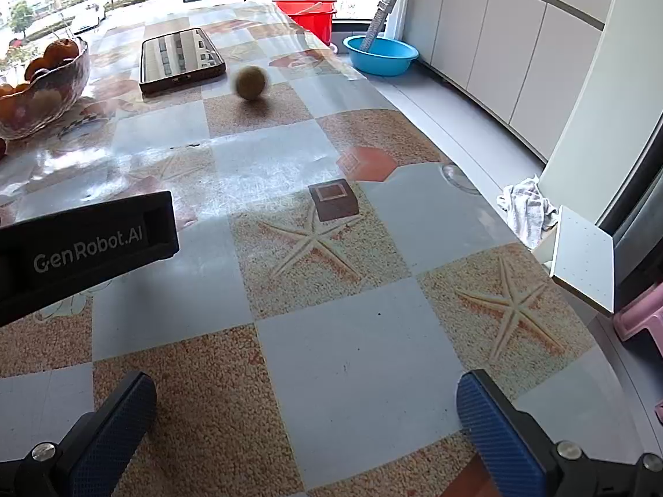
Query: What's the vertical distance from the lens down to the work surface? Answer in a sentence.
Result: It's 4.5 inches up.
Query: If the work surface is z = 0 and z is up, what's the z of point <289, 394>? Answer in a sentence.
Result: Its height is 0.0 inches.
